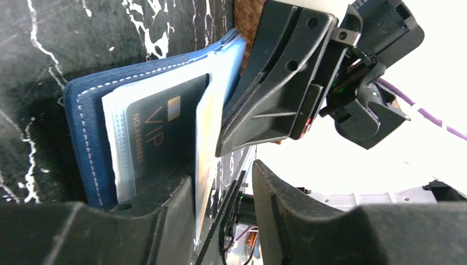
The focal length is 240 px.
- By how much should the gripper move forward to bring its tips level with the woven tray seen at 244,20? In meters, please.
- 0.241 metres
- Lateral shift needed to align the end effector with the woven tray seen at 244,20? In meters, please.
- right by 0.023 metres
- lateral delta fingertips to the blue wallet seen at 86,89
In meters, please.
- left by 0.042 metres
- What's the depth of the blue wallet seen at 86,89 in this frame? In meters, please.
- 0.073 metres
